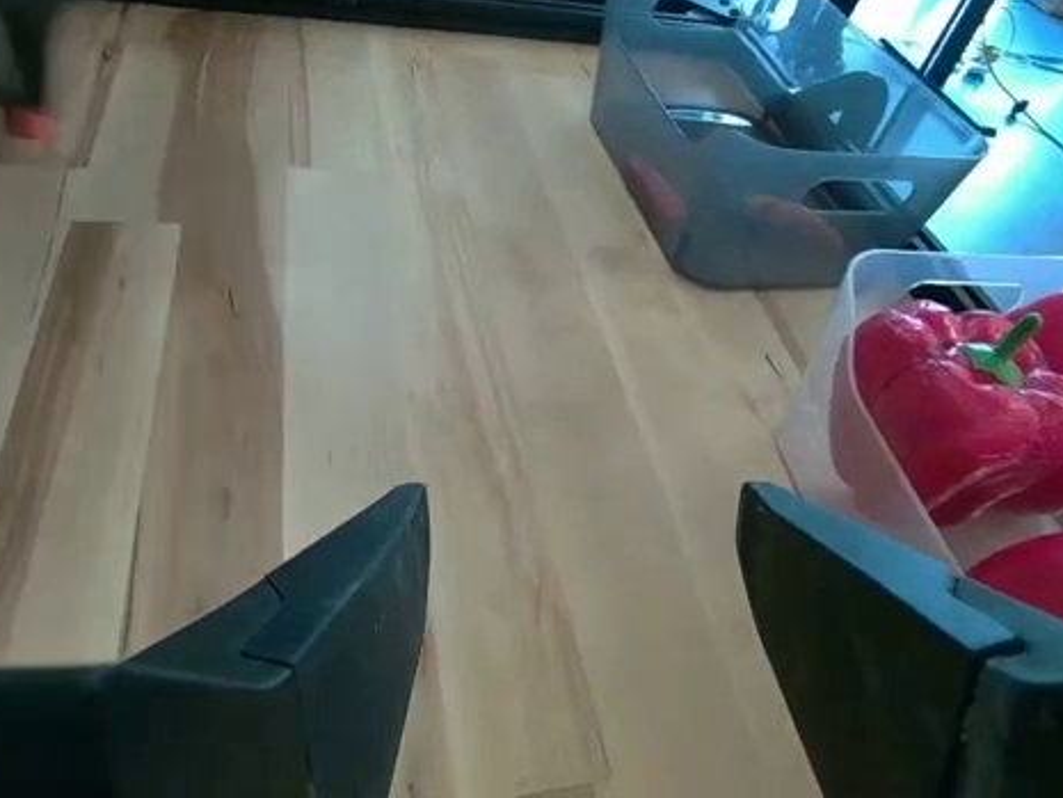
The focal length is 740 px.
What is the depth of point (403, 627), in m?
0.085
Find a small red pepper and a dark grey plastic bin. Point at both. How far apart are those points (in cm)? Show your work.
Small red pepper: at (984, 419), depth ~ 21.3 cm
Dark grey plastic bin: at (739, 142), depth ~ 30.9 cm
Offset across the image ~ 12.0 cm
Depth offset = 30.9 - 21.3 = 9.6 cm
Total distance = sqrt(offset across the image**2 + depth offset**2) = sqrt(12.0**2 + 9.6**2) = 15.4 cm
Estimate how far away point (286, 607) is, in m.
0.067
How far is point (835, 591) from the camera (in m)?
0.079
